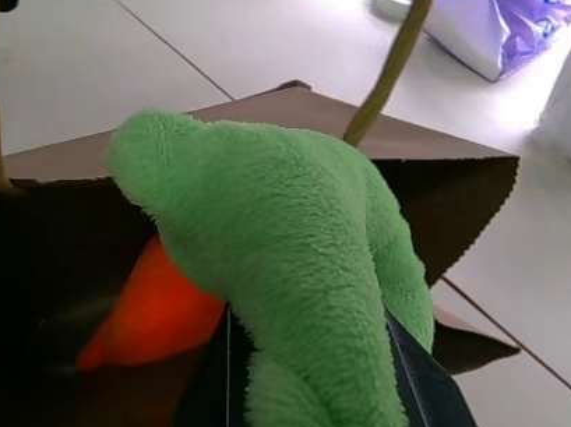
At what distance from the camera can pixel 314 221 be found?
0.248 feet

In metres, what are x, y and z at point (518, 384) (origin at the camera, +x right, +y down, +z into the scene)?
(0.125, 0.092, 0.298)

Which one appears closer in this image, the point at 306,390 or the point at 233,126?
the point at 306,390

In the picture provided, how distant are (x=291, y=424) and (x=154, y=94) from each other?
390 millimetres

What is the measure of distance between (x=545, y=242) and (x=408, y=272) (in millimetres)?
304

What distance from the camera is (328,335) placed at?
0.209 ft

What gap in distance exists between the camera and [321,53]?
20.05 inches

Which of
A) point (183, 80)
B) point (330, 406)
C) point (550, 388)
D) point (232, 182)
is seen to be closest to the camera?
point (330, 406)

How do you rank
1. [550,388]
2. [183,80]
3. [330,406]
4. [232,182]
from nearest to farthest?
1. [330,406]
2. [232,182]
3. [550,388]
4. [183,80]

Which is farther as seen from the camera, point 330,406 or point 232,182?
point 232,182

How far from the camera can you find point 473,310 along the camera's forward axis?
32.8 centimetres

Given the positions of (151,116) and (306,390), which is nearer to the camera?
(306,390)

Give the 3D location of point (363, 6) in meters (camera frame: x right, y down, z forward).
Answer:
(0.079, -0.212, 0.587)

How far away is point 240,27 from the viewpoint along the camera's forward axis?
513mm

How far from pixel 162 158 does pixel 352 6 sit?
53.9 cm

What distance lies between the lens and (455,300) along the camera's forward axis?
13.02 inches

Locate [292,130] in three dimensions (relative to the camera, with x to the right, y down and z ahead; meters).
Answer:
(0.001, -0.014, 0.096)

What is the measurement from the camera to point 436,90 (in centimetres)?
50.5

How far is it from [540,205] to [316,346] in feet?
1.30

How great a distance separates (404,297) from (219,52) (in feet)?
1.31

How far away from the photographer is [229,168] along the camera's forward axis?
0.282 ft

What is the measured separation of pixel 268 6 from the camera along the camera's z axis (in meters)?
0.55

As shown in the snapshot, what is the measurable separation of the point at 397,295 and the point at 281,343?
5.7cm
